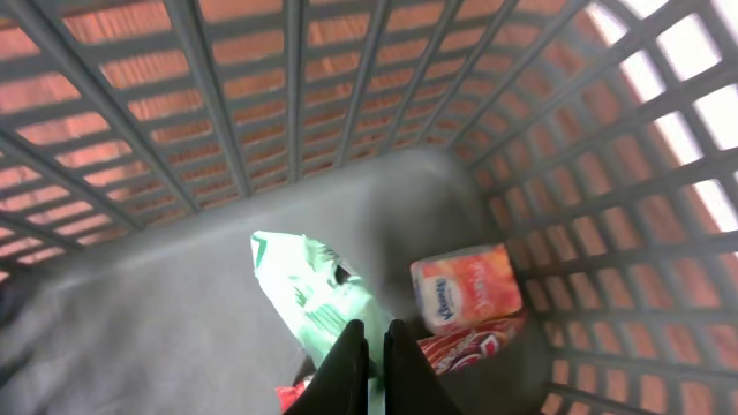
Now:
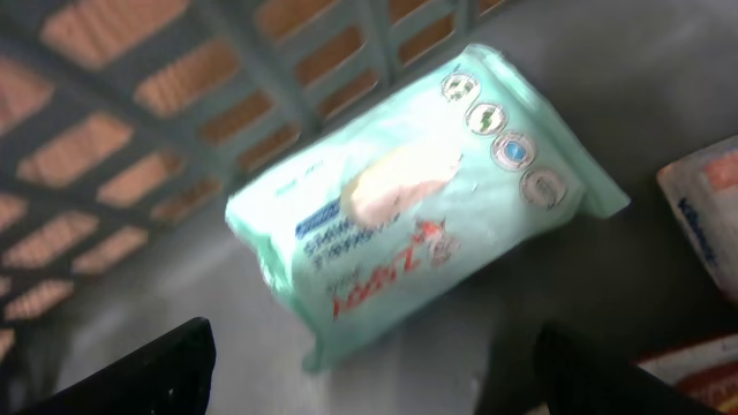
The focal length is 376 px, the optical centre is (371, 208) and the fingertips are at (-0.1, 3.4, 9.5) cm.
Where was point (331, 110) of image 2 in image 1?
[255, 176]
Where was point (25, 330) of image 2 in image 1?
[14, 272]
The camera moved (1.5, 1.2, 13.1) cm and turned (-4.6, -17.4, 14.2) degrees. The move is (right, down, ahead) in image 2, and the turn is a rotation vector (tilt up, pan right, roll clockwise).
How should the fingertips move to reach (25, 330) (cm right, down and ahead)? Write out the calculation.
Same point in image 1: (14, 272)
Lens distortion: small
Without the rotation = (14, 272) rotated by (4.6, 17.4, -14.2) degrees = (206, 288)
Shift in x = 206 - 25 = 181 px
Pixels from centre = 206 - 371 = -165 px
Depth = (focal length · move right - pixels from centre · move ahead) / shift = (376 · 1.5 - (-165) · 13.1) / 181 = (564 - (-2161.5)) / 181 = 2725.5 / 181 = 15.1 cm
Right of the camera ≈ -14.1 cm
Down from the camera ≈ 4.9 cm
From the fingertips = (right, down, depth) - fingertips = (-14.1, 4.9, 15.1) - (-0.1, 3.4, 9.5) = (-14.0, 1.5, 5.6) cm
Between the fingers? no
